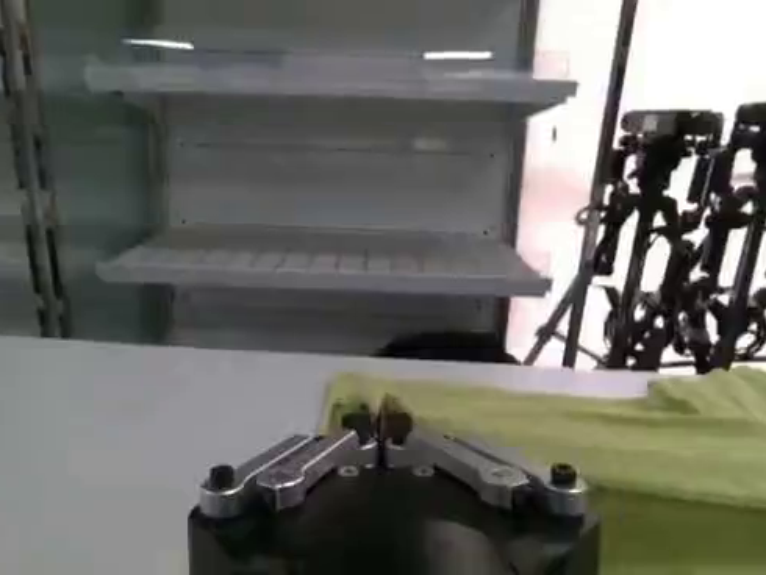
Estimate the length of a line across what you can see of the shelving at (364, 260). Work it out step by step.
Actual size ~ 87.0 cm
Edge pixels: (126, 252), (529, 267)
Size in the image = sqrt((529 - 126)**2 + (267 - 252)**2) = 403 px
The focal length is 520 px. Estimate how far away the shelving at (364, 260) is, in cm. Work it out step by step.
Depth = focal length * actual size / size in the image = 520 * 87.0 / 403 = 112.3 cm
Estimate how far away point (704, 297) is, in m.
1.135
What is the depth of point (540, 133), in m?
1.367
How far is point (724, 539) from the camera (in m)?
0.292
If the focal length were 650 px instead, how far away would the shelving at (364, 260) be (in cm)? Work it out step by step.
Depth = focal length * actual size / size in the image = 650 * 87.0 / 403 = 140.3 cm
